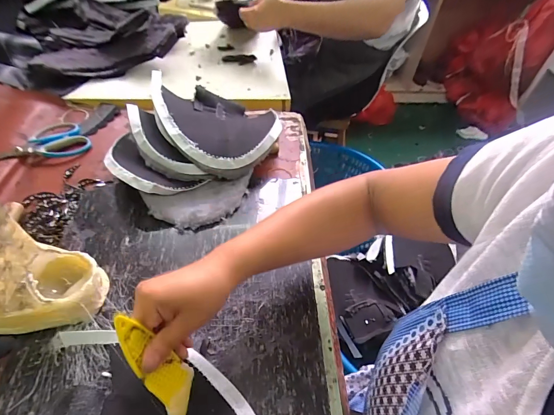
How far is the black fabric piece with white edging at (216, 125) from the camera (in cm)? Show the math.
Edges: (150, 87), (280, 134)
Real size ≈ 23.7 cm
Size in pixels = √((280 - 150)² + (134 - 87)²) = 138 px
Focal length ≈ 320 px
Depth = focal length · real size / size in pixels = 320 · 23.7 / 138 = 55.0 cm
